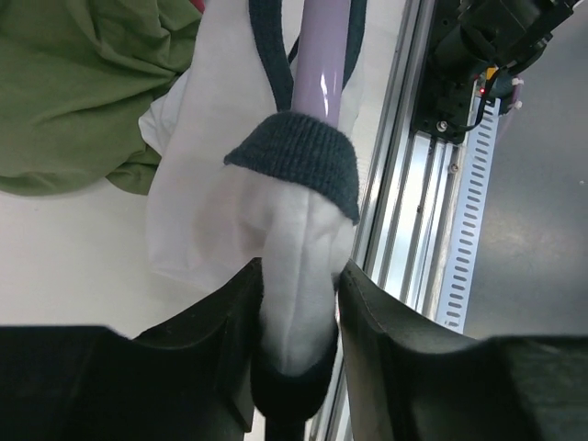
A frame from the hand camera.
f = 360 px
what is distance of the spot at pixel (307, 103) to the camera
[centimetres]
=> 11.3
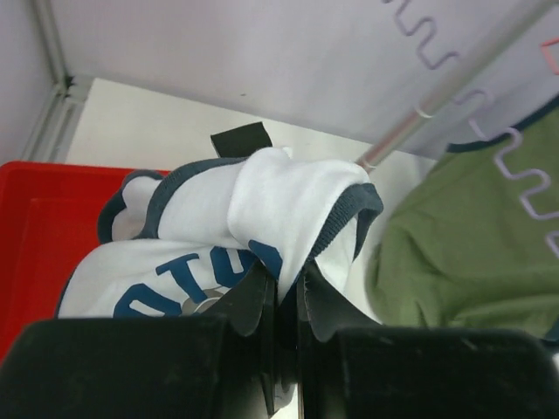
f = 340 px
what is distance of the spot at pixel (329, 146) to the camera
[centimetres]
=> 77.5
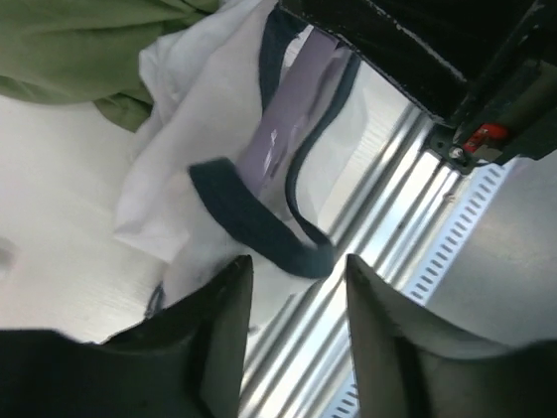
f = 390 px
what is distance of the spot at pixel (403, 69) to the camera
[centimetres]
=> 13.3
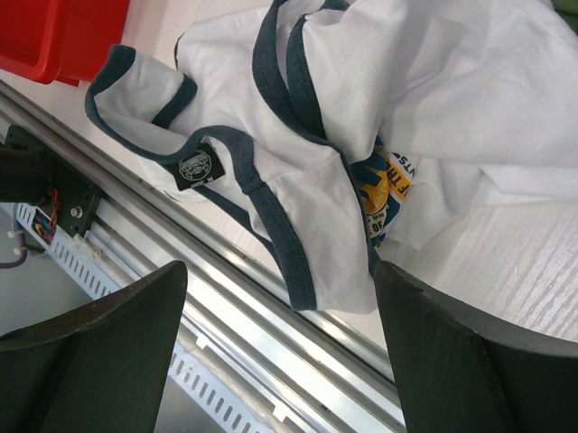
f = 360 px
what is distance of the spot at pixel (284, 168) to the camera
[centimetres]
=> 18.4
